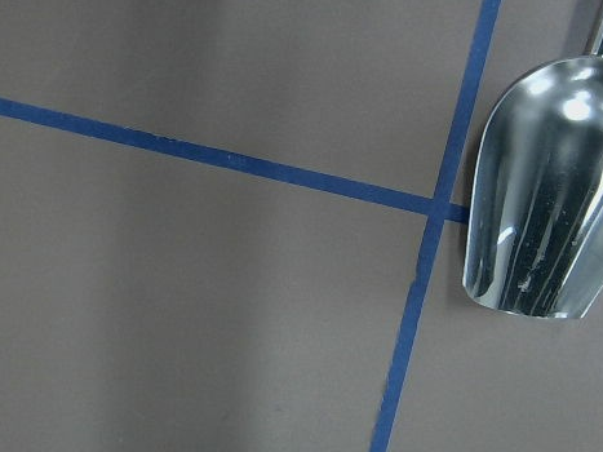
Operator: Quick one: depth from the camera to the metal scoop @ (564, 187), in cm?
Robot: The camera is 32.0 cm from the metal scoop @ (564, 187).
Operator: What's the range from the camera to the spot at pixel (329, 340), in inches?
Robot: It's roughly 14.1 in from the lens.
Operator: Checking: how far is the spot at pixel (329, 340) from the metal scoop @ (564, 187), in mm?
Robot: ~157 mm
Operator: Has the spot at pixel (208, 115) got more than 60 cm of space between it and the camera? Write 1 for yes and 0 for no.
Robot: 0
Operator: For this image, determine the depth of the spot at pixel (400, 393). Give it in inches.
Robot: About 14.2 in from the camera.
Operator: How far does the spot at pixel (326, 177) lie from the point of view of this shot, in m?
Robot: Estimated at 0.348 m.
